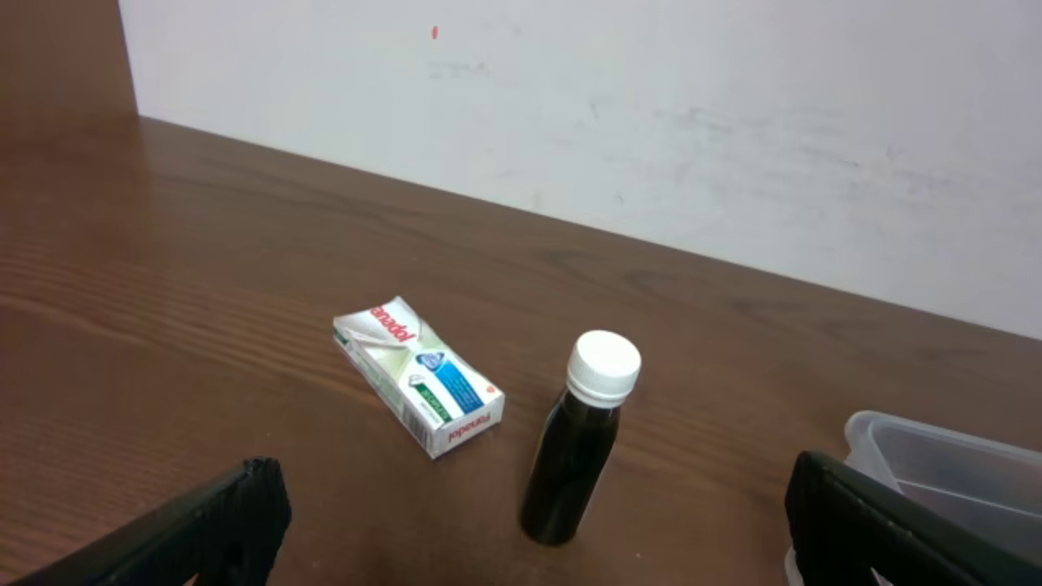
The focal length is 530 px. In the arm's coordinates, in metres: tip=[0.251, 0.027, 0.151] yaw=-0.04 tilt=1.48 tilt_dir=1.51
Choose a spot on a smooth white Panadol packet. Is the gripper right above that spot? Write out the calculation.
Smooth white Panadol packet: at (443, 399)
Spot straight below the gripper: below the picture
Error right in the picture: about -0.016 m
Error up in the picture: about 0.156 m
Picture right, in the arm's axes = (cos(yaw), sin(yaw)) = (cos(-0.04), sin(-0.04)) = (0.999, -0.040)
Picture up, in the arm's axes = (-sin(yaw), cos(yaw)) = (0.040, 0.999)
Move = error right * picture right + error up * picture up = -0.016 * (0.999, -0.040) + 0.156 * (0.040, 0.999) = (-0.010, 0.156) m
Target = tip + move = (0.251, 0.027) + (-0.010, 0.156) = (0.241, 0.183) m
Length of the move = sqrt((-0.010)^2 + 0.156^2) = 0.156 m
Lined up (within 0.02 m)? 0.156 >= 0.02, so no
